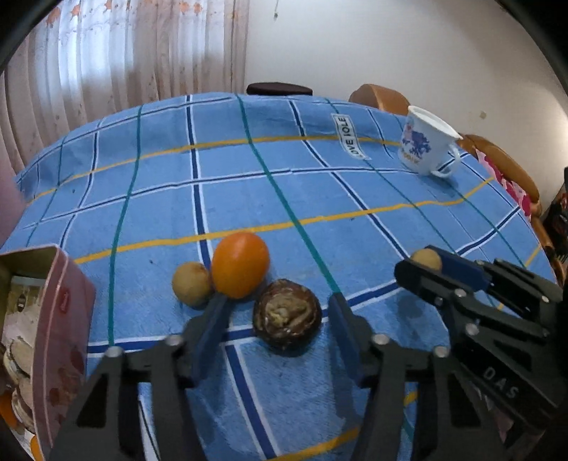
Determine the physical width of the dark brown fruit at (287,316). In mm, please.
I'd put it at 36 mm.
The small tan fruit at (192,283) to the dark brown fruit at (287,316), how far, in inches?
Best guess: 2.2 in.
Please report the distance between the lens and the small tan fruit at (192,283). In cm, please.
Roughly 11.5 cm from the viewpoint.
